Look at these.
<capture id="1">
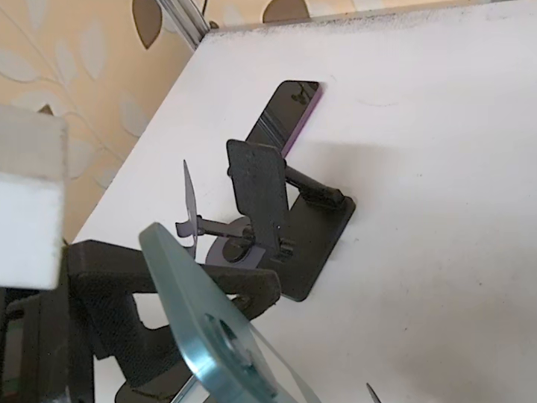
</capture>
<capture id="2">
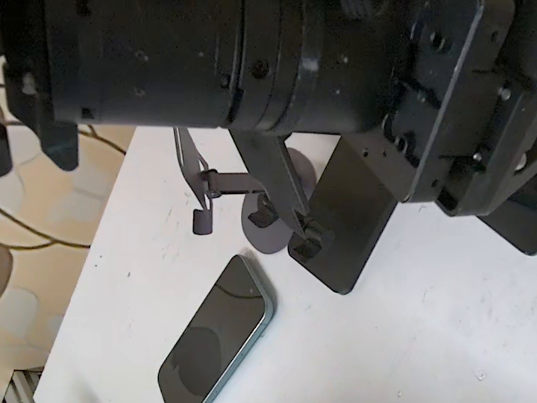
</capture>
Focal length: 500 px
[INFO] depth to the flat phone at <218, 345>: 41.5 centimeters.
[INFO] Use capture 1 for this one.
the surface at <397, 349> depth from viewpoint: 39.5 centimeters.
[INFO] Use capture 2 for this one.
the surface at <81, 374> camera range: 58.4 centimeters.
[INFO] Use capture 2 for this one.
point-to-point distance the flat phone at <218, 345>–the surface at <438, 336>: 19.8 centimeters.
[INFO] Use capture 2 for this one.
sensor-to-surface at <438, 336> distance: 28.3 centimeters.
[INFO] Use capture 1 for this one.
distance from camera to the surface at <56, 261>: 11.6 centimeters.
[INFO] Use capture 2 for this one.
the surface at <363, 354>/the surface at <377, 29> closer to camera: The surface at <377, 29>.
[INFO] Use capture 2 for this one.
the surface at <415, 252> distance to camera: 31.1 centimeters.
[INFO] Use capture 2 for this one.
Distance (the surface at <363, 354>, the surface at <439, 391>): 5.8 centimeters.
